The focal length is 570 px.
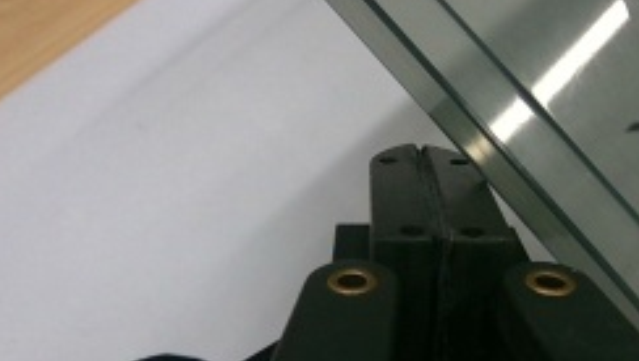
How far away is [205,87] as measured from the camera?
17.2 cm

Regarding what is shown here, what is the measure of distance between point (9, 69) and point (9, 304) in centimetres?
11.7

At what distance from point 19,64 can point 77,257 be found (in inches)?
4.50

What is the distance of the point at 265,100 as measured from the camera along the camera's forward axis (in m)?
0.163

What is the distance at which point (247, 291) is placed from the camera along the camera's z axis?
5.27 inches

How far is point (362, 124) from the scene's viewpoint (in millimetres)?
150

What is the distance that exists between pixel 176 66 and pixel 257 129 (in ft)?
0.127

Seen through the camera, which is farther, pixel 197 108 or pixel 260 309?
pixel 197 108

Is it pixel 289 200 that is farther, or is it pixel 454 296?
pixel 289 200

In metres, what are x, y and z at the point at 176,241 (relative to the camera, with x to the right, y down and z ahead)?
(-0.035, 0.016, 0.146)

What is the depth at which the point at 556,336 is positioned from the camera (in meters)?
0.063

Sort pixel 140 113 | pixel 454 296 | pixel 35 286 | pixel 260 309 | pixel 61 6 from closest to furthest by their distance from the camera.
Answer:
pixel 454 296
pixel 260 309
pixel 35 286
pixel 140 113
pixel 61 6

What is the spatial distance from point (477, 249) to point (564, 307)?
0.016 m

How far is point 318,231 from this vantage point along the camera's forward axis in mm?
137

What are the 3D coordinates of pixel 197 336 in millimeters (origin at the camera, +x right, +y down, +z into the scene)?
(-27, 36, 131)

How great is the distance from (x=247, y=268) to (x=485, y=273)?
0.070 metres

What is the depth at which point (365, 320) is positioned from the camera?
0.069 metres

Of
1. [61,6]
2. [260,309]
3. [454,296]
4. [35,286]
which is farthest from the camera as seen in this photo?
[61,6]

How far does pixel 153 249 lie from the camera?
147 mm

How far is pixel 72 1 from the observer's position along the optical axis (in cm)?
24.4

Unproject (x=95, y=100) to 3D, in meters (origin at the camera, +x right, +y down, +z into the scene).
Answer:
(-0.066, -0.024, 0.180)

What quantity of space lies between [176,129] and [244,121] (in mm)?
20

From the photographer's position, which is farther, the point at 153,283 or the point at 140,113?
the point at 140,113
